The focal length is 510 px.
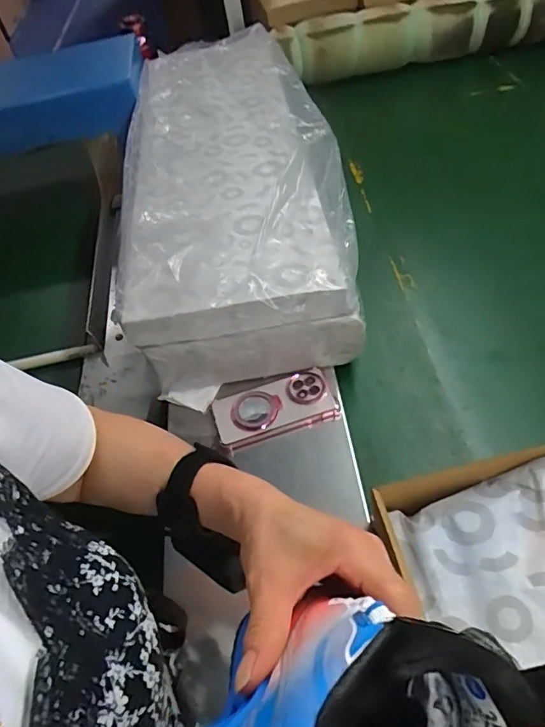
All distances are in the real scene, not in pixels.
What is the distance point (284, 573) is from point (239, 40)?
1182 millimetres

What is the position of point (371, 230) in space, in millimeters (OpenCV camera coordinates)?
(187, -250, 951)

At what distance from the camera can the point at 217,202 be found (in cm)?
77.3

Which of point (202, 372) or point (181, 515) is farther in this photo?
point (202, 372)

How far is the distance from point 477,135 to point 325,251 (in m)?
0.830

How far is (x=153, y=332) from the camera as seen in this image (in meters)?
0.629

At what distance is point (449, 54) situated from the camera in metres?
1.278

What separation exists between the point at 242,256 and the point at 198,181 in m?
0.202

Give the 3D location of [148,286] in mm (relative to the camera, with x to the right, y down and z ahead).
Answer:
(-158, -98, 646)

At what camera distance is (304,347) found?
0.677 m

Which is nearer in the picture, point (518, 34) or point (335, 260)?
point (335, 260)

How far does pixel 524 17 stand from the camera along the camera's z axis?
1.229 metres

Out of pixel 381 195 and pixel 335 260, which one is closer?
pixel 335 260

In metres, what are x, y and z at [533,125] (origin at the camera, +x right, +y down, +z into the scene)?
(0.558, -0.509, 1.081)

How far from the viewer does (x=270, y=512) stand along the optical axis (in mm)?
291

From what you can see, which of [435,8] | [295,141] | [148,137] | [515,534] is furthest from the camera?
[435,8]

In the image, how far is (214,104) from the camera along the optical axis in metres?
0.976

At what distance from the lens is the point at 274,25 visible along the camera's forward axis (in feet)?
3.932

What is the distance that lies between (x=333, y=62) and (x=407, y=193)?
36.9 cm

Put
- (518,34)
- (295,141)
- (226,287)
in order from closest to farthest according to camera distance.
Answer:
(226,287) < (295,141) < (518,34)

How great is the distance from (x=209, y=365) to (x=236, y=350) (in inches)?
1.66

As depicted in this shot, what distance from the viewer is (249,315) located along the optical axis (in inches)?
24.54

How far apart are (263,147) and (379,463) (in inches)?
21.87
